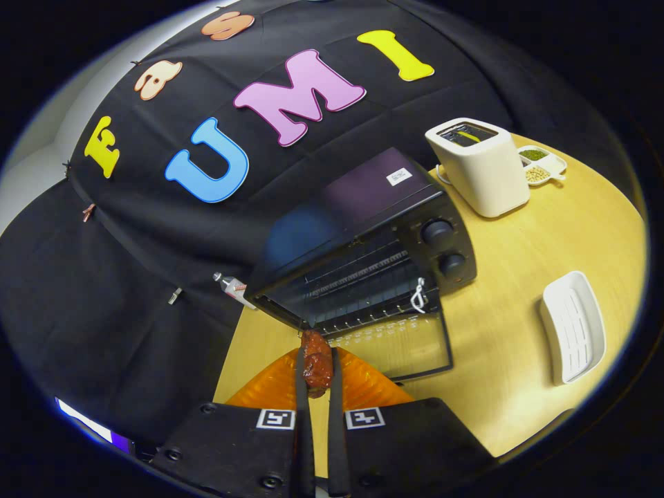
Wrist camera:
In this image, the depth of the white toaster at 478,169 is roughly 11.2 inches.
Of the orange plate at 364,384 and the black toaster oven at 366,235, the one sitting further away is the black toaster oven.
Depth-wise, of pixel 438,387 and pixel 447,285, the nearer is pixel 438,387.
Of pixel 190,394 and pixel 223,327, the more remote from the camera is pixel 223,327.
Relative to the camera, pixel 360,135 sits at a depth of 25.5 inches.
The range from the camera to pixel 342,122 is 24.4 inches.
From the lens, pixel 192,131 is about 23.2 inches away.
